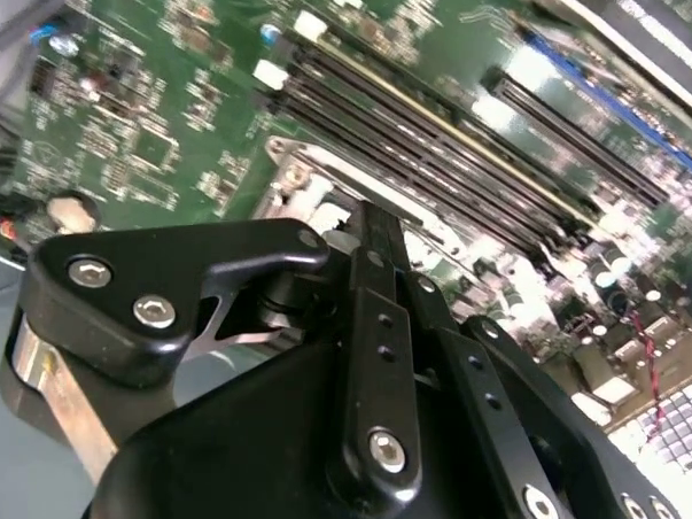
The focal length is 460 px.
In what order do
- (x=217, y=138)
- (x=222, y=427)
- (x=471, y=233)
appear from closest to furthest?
1. (x=222, y=427)
2. (x=217, y=138)
3. (x=471, y=233)

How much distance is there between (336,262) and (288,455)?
6.0 cm

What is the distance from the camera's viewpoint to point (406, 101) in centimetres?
17.5

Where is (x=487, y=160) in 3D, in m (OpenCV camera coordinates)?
(0.058, -0.041, 0.187)

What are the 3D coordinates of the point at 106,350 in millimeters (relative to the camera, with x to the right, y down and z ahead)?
(-36, 14, 67)

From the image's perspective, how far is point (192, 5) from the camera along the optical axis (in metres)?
0.161

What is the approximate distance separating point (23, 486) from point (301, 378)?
34.9cm

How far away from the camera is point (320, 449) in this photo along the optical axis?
67 millimetres

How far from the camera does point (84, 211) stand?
202 millimetres

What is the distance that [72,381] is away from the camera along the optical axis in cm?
6.7

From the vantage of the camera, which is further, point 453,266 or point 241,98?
point 453,266

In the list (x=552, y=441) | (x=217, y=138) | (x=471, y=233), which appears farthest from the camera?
(x=471, y=233)

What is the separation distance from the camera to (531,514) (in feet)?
0.203

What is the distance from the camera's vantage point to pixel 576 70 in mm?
159

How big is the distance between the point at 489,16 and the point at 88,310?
0.159m

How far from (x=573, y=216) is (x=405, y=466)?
0.558ft

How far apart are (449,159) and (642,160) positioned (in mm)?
80

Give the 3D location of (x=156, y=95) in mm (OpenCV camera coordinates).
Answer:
(-75, -65, 179)

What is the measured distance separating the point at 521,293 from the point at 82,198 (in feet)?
0.700

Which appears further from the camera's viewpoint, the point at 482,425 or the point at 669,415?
the point at 669,415

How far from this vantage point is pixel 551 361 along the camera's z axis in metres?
0.251

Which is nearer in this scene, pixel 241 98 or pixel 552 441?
pixel 552 441

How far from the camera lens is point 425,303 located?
0.369ft
